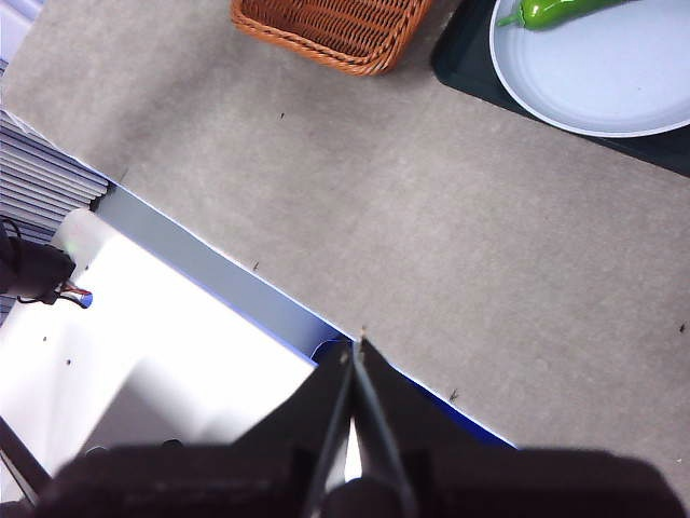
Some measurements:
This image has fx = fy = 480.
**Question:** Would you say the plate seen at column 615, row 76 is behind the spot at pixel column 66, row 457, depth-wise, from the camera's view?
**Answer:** no

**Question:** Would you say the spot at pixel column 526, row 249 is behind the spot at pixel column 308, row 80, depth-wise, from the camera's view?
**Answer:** no

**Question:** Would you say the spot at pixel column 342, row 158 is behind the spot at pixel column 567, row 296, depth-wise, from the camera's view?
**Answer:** yes

